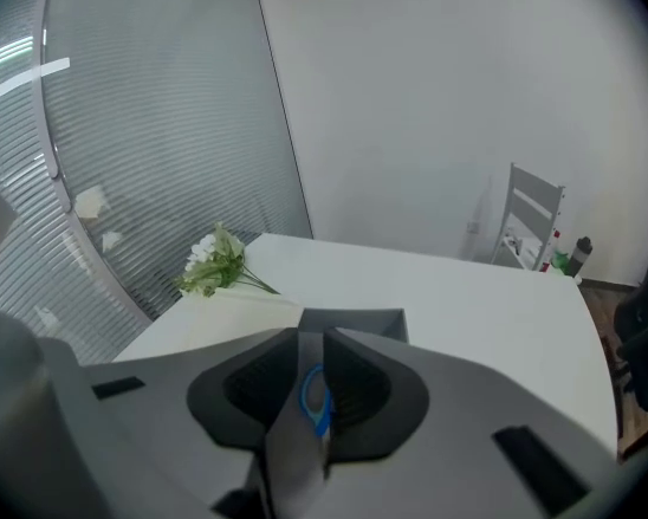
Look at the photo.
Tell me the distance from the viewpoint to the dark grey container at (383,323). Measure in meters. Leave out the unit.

0.202

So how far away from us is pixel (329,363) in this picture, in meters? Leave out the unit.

0.102

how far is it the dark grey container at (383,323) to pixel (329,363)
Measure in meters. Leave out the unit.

0.120

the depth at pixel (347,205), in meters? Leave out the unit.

1.198

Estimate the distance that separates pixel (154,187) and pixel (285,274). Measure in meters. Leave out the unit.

0.552

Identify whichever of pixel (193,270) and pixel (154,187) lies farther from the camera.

pixel (154,187)

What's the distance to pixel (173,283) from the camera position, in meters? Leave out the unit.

0.552

